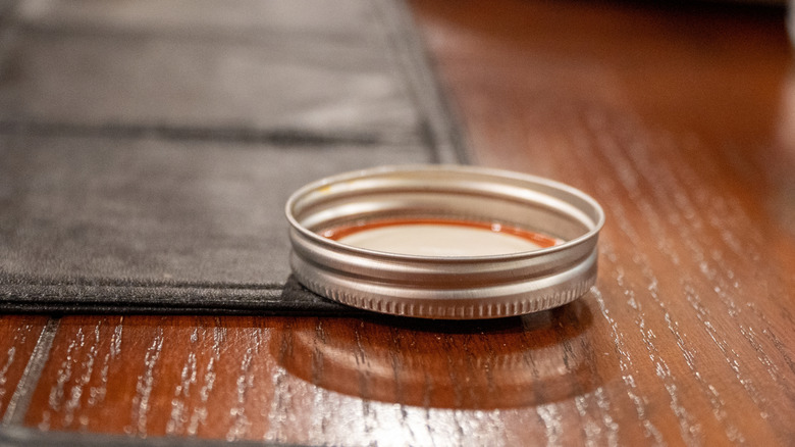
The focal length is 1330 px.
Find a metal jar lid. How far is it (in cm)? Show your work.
Pixel: (444, 272)
Edges: (292, 236), (594, 248)
Size in pixels = sqrt((594 - 292)**2 + (248 - 236)**2) = 302 px
True size ~ 7.0 cm
Depth = focal length * true size / size in pixels = 1330 * 7.0 / 302 = 30.8 cm
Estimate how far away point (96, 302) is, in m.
0.307
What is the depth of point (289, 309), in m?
0.309
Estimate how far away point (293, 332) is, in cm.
30.1
